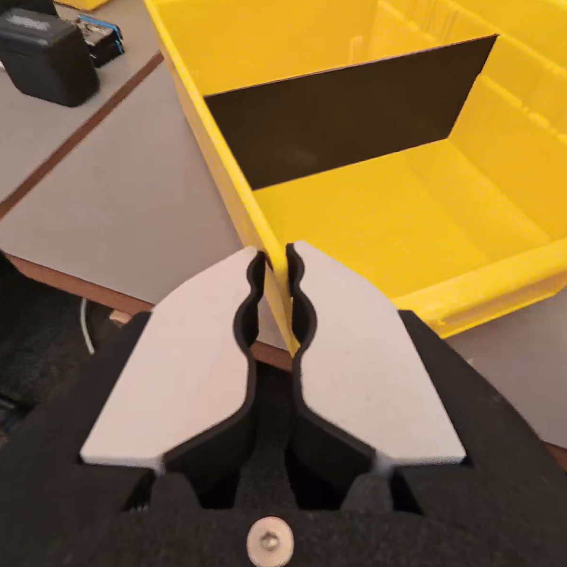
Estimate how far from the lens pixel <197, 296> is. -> ~9.9cm
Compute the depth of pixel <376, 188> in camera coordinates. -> ~27.5cm
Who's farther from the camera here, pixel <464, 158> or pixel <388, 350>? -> pixel <464, 158>
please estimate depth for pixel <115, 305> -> ~25.6cm
